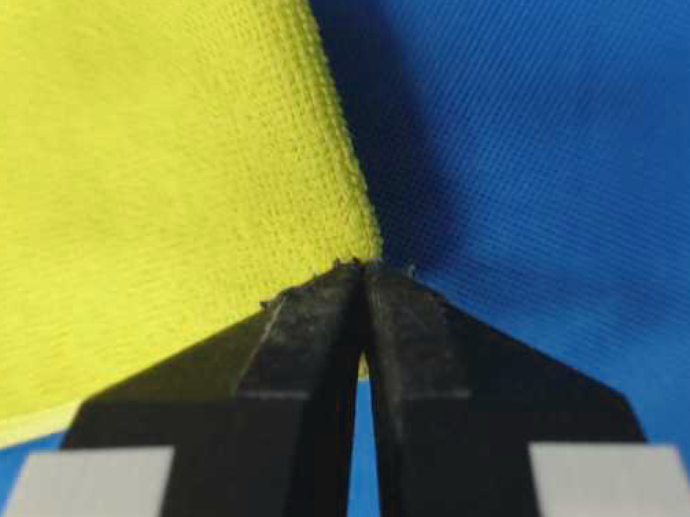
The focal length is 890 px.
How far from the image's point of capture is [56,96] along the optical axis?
16.5 centimetres

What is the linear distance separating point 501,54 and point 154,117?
0.069 metres

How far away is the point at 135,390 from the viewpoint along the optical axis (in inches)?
3.47

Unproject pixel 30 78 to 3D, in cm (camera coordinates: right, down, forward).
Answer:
(-5.8, -3.3, 16.5)

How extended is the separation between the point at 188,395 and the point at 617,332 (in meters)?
0.117

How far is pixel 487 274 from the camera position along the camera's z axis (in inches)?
7.17

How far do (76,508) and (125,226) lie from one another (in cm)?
9.3

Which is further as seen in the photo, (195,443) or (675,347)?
(675,347)

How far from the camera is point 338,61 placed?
0.181 metres

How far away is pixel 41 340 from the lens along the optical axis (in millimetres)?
167

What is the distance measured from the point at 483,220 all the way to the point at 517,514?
0.109 m

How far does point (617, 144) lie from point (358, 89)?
53mm

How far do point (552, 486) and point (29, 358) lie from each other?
11.8 centimetres

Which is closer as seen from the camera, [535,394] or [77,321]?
[535,394]

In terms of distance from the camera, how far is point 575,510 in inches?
3.03

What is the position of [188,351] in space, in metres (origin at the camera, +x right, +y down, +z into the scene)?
(-0.018, 0.011, 0.102)

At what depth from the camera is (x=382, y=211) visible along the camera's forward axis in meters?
0.184

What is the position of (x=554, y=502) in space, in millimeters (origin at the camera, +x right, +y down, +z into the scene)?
(18, 21, 77)

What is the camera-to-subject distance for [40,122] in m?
0.166

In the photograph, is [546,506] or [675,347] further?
[675,347]

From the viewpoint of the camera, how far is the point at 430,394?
9.0cm
